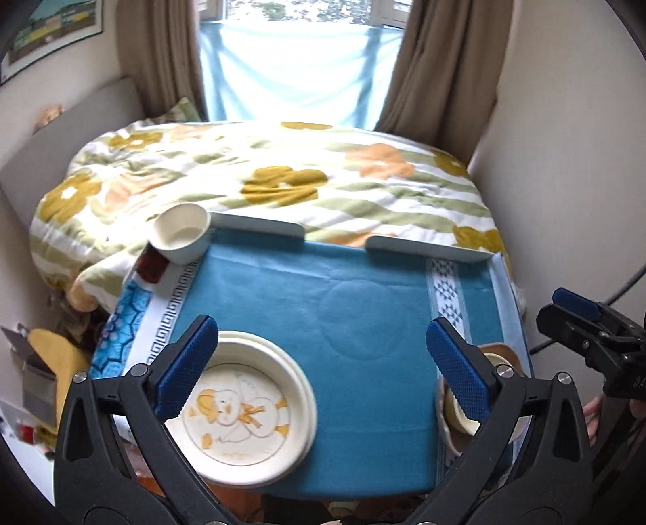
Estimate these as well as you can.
<question>If you measured from the camera, how much farther would pixel (380, 130) be than pixel (433, 245)? Roughly is fine. Write numbers in words.</question>
<answer>eight hundred forty-four millimetres</answer>
<question>Is the distance from the camera to pixel (130, 286) greater than the distance to pixel (384, 107)? Return a boolean.</question>
<answer>false</answer>
<question>Need to know the nearer one: pixel (275, 169) or pixel (370, 145).</question>
<answer>pixel (275, 169)</answer>
<question>How far off is pixel (421, 83) from whoever took this picture? Roughly is fine. Write numbers in words.</question>
<answer>nine hundred sixty-nine millimetres</answer>
<question>Checking: how far is pixel (275, 169) from pixel (370, 145)? Roughly is fine. Write numbers in words.</question>
<answer>four hundred forty-five millimetres</answer>
